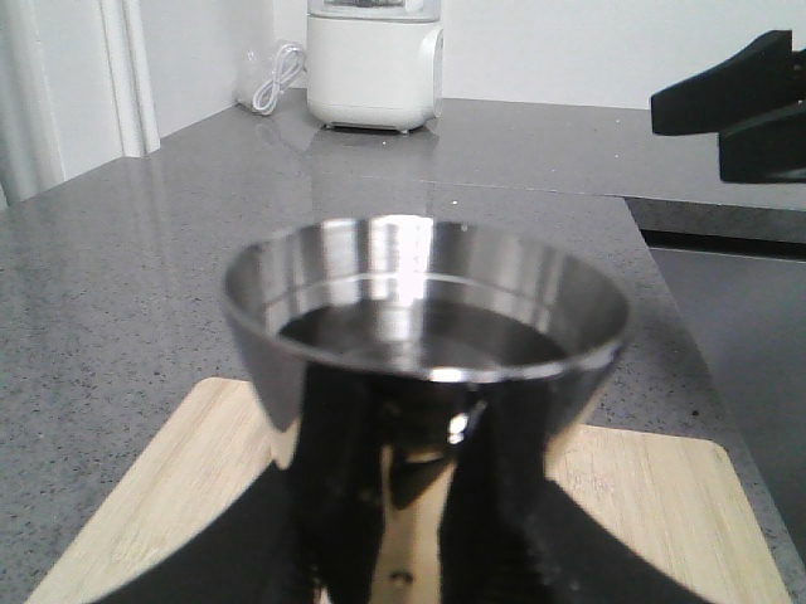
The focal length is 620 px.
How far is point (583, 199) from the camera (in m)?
0.711
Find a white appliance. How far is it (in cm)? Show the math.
Location: (374, 63)
Opposite edges: (305, 67), (441, 67)
Size in the image = 441 - 305 = 136 px
Physical size: about 20.3 cm
Depth = focal length * physical size / size in the image = 620 * 20.3 / 136 = 92.5 cm
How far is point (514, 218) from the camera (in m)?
0.647
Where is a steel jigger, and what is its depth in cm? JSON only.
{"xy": [426, 321], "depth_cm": 12.8}
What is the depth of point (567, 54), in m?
1.183
